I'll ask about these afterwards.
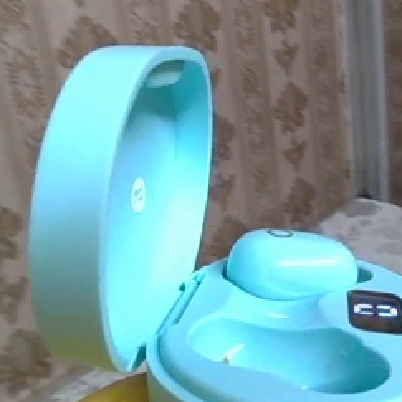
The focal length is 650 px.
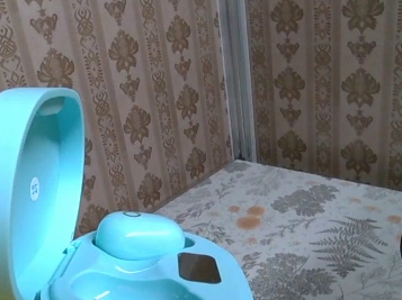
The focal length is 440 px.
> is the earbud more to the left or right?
left
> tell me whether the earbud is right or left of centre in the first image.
right
